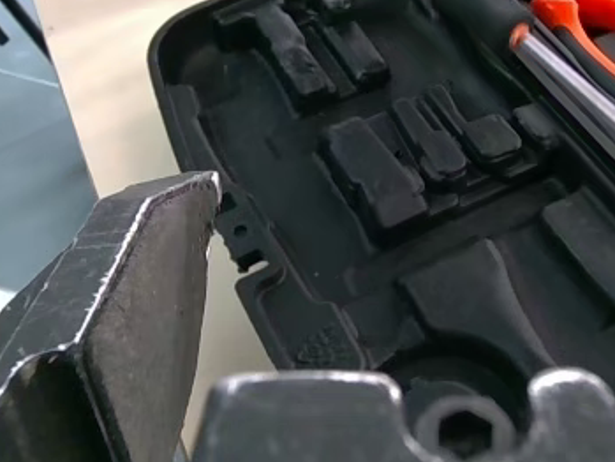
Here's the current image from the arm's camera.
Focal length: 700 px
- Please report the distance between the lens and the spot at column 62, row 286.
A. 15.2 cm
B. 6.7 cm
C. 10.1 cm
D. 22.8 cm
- B.
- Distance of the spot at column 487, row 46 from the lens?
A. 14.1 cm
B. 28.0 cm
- B.
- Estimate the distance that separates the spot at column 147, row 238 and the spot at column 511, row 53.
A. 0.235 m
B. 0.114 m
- A.
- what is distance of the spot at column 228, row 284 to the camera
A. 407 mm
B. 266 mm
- B.
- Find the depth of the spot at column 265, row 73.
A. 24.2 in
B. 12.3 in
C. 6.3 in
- B.
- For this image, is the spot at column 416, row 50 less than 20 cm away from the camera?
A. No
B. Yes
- A.
